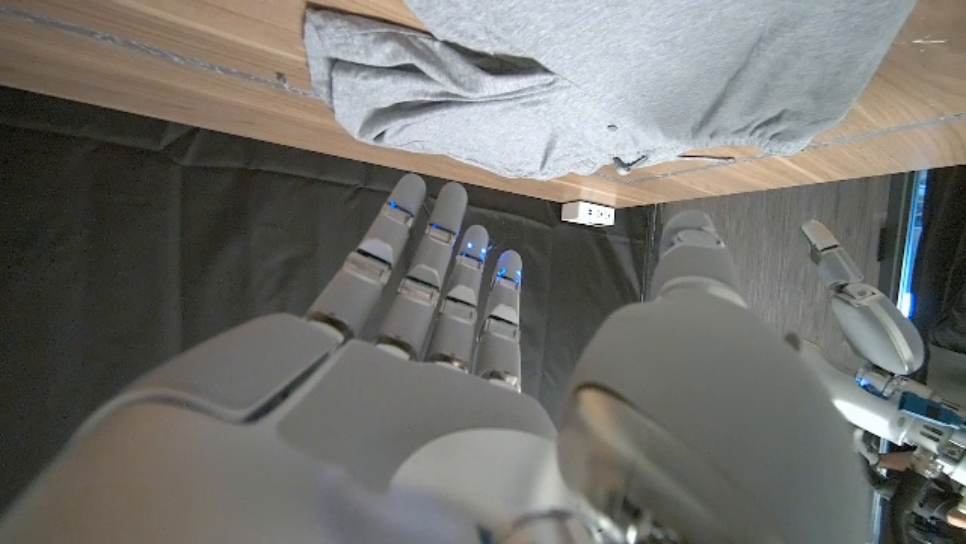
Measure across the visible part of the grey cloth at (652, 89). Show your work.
Physical size ≈ 53.1 cm
Opposite edges: (316, 89), (862, 89)
Size in pixels = 862 - 316 = 546 px
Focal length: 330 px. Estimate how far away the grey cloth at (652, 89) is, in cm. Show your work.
Distance from the camera = focal length × physical size / size in pixels = 330 × 53.1 / 546 = 32.1 cm
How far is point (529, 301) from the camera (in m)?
0.899
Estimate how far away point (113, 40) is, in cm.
33.2
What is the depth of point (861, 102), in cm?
33.7
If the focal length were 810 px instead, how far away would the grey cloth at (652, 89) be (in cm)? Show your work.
Distance from the camera = focal length × physical size / size in pixels = 810 × 53.1 / 546 = 78.8 cm
